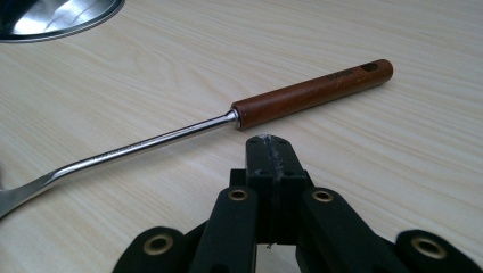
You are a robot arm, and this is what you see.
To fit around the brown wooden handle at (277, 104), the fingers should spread 1.7 centimetres.
